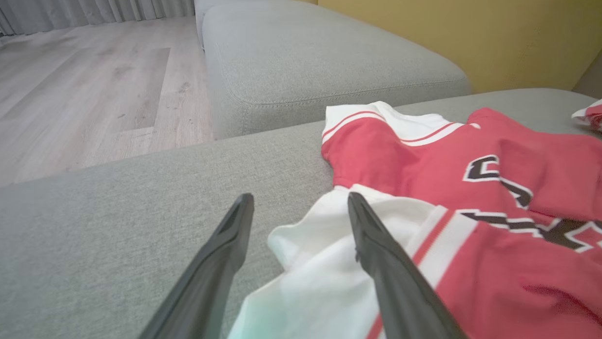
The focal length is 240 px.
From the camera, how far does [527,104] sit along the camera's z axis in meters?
0.357

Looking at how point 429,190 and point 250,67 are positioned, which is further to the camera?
point 250,67

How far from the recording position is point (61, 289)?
125 mm

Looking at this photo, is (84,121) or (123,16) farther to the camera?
(123,16)

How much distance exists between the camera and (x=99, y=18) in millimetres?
2472

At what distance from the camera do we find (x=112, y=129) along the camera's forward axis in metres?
0.934

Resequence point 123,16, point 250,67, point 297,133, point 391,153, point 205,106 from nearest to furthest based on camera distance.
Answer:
point 391,153 → point 297,133 → point 250,67 → point 205,106 → point 123,16

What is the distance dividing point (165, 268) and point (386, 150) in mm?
162

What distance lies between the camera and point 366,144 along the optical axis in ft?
0.581

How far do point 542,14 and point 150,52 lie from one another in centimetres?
204.8

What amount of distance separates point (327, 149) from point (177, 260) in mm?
143

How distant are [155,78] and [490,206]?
5.253 feet

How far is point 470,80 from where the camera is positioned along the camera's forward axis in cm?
57.4

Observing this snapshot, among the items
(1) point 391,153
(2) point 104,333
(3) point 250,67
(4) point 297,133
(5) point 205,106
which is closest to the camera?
(2) point 104,333

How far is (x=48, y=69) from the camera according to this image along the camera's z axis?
57.31 inches

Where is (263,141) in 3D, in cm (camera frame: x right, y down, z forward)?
(-3.8, -2.8, 24.4)

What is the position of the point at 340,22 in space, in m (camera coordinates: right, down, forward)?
(0.128, -0.469, 0.775)

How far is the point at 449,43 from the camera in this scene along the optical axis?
620mm

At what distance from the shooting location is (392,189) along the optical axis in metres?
0.153

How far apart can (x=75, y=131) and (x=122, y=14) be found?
242.5 centimetres

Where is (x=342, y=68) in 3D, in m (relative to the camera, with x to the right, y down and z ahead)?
(0.081, -0.195, 0.470)

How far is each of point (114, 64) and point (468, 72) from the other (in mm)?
1909

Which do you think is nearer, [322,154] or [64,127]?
[322,154]
